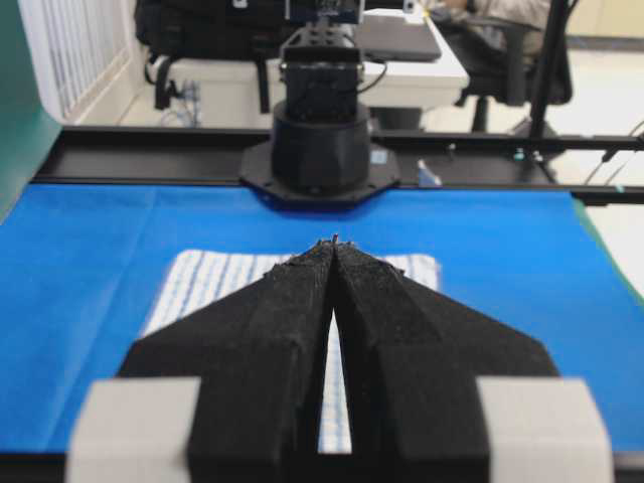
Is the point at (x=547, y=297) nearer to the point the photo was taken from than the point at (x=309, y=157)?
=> Yes.
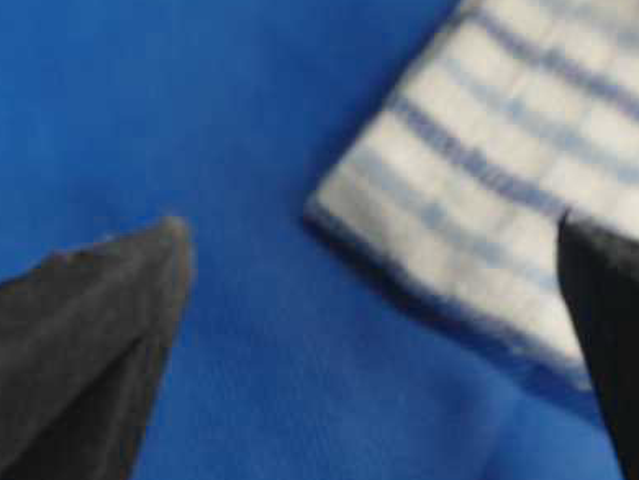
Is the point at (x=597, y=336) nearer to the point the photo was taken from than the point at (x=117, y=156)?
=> Yes.
